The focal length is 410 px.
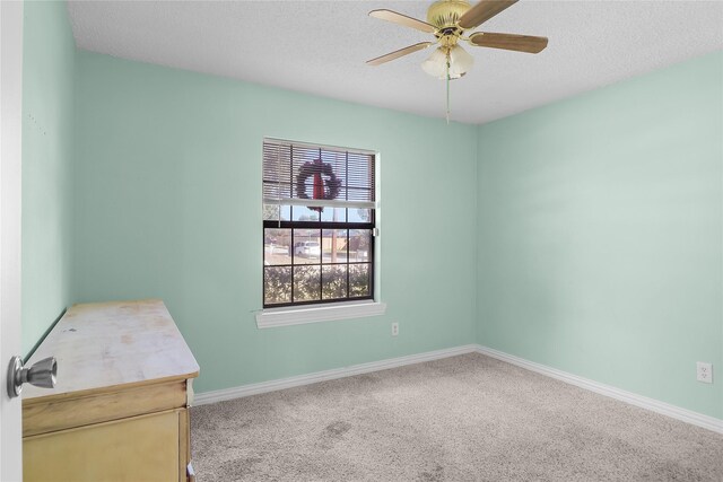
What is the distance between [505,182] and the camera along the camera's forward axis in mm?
4129

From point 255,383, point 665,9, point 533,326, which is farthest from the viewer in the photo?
point 533,326

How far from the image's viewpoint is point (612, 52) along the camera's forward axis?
2658 millimetres

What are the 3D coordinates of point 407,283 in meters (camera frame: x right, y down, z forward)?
(0.44, 0.42, 4.00)

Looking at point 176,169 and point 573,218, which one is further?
point 573,218

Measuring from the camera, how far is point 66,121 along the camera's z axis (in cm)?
225

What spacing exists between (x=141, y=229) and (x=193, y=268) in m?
0.43

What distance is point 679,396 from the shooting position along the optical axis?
2846 mm

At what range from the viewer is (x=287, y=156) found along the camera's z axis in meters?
3.41

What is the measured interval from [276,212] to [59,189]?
1.55 m

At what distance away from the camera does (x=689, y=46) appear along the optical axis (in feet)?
8.48

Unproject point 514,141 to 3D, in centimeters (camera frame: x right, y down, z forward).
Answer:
(150, -97, 404)

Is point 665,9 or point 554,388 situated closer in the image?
point 665,9

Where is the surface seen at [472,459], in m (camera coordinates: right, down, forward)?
(0.62, 1.21, 2.28)

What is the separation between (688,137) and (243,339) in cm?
347

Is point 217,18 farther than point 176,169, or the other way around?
point 176,169

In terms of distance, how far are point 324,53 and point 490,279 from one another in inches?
110

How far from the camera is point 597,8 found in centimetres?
215

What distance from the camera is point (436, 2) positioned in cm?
205

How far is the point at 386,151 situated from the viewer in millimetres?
3863

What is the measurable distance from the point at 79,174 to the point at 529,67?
3.10 meters

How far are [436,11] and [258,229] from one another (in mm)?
1979

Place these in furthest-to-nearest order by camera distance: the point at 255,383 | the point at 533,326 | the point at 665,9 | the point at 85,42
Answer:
the point at 533,326
the point at 255,383
the point at 85,42
the point at 665,9
